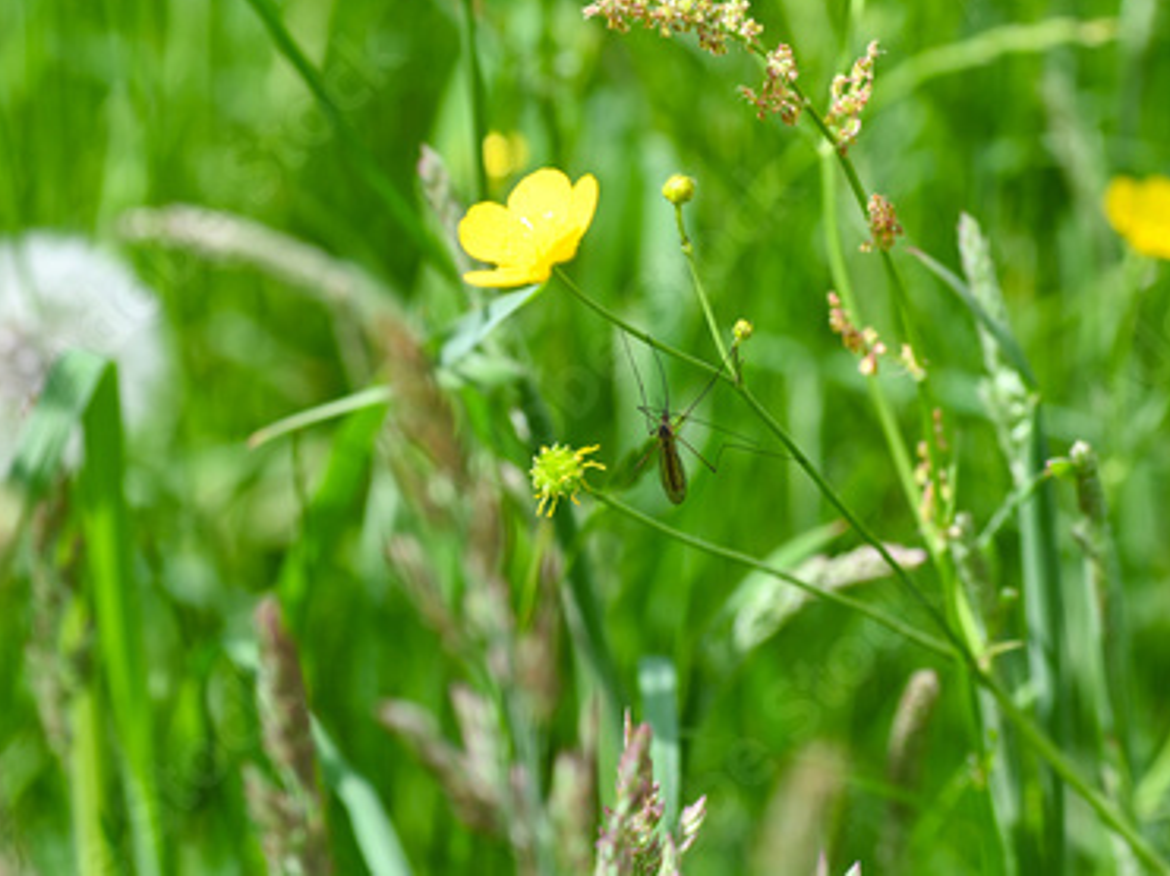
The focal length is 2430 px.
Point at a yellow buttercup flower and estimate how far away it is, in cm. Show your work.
Pixel: (528, 228)
Edges: (465, 278), (594, 184)
Apparent span = sqrt((594 - 465)^2 + (278 - 184)^2) = 160 px
Real span ≈ 2.2 cm
Distance from the camera = focal length * real span / apparent span = 2430 * 2.2 / 160 = 33.4 cm
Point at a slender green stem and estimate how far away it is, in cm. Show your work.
Pixel: (793, 452)
Edges: (556, 269), (969, 653)
Apparent span = sqrt((969 - 556)^2 + (653 - 269)^2) = 564 px
Real span ≈ 7.3 cm
Distance from the camera = focal length * real span / apparent span = 2430 * 7.3 / 564 = 31.5 cm
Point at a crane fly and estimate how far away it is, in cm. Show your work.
Pixel: (670, 433)
Edges: (654, 348), (679, 502)
Apparent span = sqrt((679 - 654)^2 + (502 - 348)^2) = 156 px
Real span ≈ 2.1 cm
Distance from the camera = focal length * real span / apparent span = 2430 * 2.1 / 156 = 32.7 cm
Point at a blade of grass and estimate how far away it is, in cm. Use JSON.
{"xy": [313, 80], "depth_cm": 38.7}
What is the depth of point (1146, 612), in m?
0.532
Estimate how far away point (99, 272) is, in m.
0.573
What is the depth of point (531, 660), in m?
0.380
